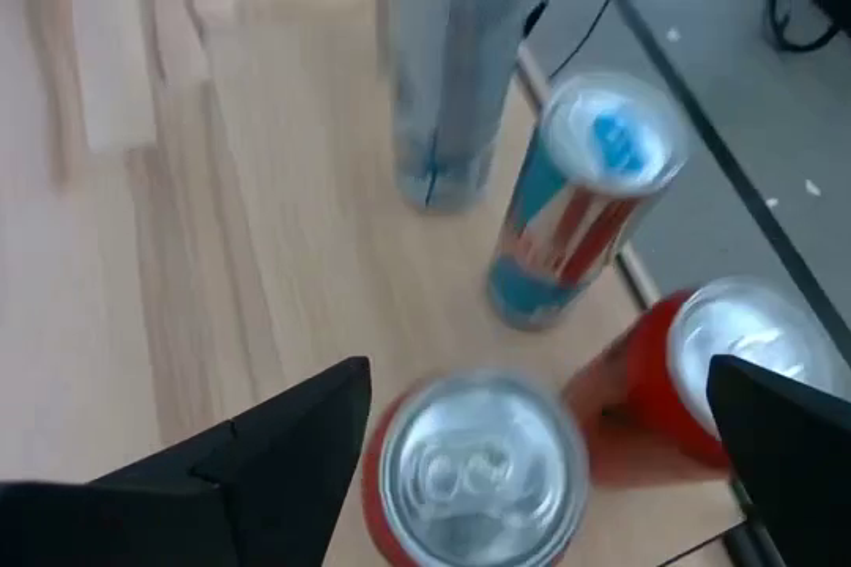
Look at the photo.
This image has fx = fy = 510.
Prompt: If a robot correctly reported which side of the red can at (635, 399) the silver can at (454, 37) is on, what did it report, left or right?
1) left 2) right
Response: 1

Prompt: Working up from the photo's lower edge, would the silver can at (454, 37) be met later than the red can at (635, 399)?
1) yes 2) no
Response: 1

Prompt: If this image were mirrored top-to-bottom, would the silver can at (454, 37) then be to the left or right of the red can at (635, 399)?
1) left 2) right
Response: 1

